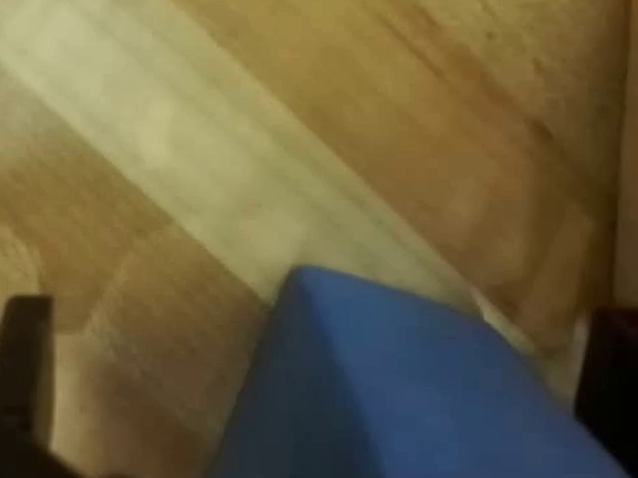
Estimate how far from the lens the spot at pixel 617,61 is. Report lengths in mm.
about 163 millimetres
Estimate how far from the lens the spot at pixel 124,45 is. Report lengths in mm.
about 152 millimetres
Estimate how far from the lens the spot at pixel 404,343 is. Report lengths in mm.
about 148 millimetres
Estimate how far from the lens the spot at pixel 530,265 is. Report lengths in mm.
about 172 millimetres
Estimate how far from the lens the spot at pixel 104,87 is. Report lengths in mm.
about 153 millimetres
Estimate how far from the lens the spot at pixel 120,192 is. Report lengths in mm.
about 158 millimetres
